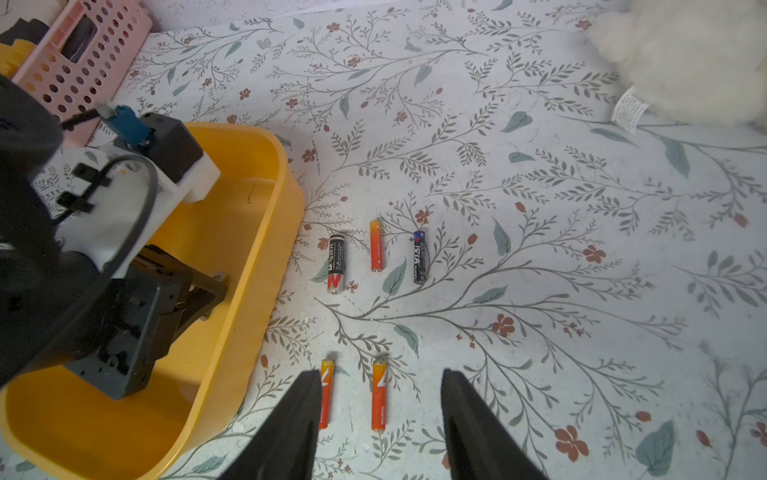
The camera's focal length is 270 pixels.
Question: In your own frame, how far and which ways do you need to move to touch the soft toy? A rough figure will do. Write numbers in words.
Answer: Twenty-two centimetres to the right, eleven centimetres up, seventeen centimetres forward.

Question: In your own frame, how far and which ways do you need to move to touch the orange battery? A rough figure will do. Write numbers in words.
Answer: Zero centimetres to the left, ten centimetres down, seven centimetres forward.

Question: Is the gripper more to the left than the storage box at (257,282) is?
Answer: Nope.

Question: How far past the fingertips, in the pointing direction, is the storage box? A rough figure will do. Write numbers in words.
Answer: Ten centimetres.

